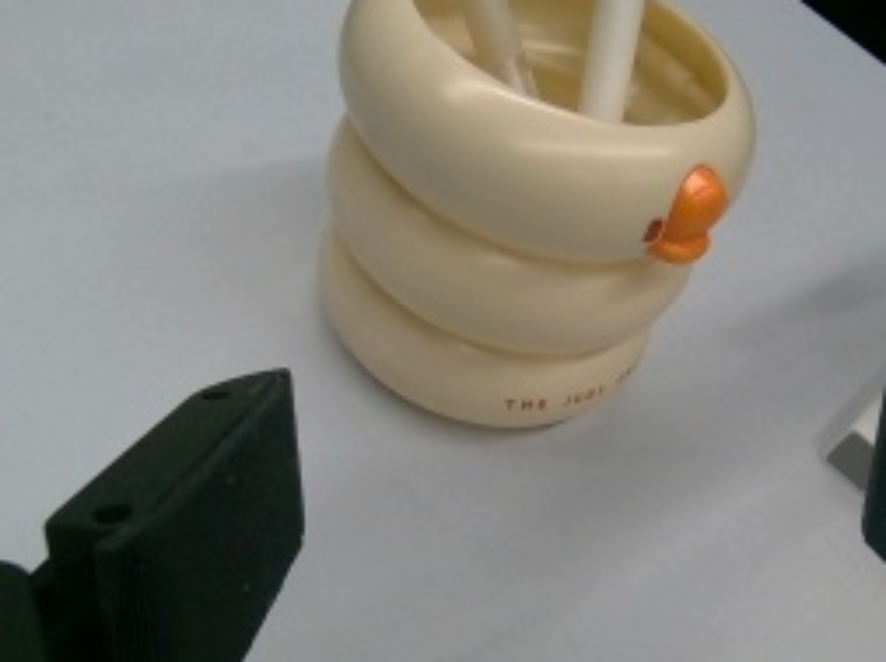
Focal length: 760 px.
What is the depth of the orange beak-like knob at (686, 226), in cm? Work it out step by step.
Real size ≈ 2.1 cm
Opposite edges: (665, 259), (719, 177)
Size in the image = √((719 - 665)² + (259 - 177)²) = 98 px
Depth = focal length · real size / size in the image = 760 · 2.1 / 98 = 16.3 cm
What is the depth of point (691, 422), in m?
0.250
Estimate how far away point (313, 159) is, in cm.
27.5
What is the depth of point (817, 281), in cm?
32.2
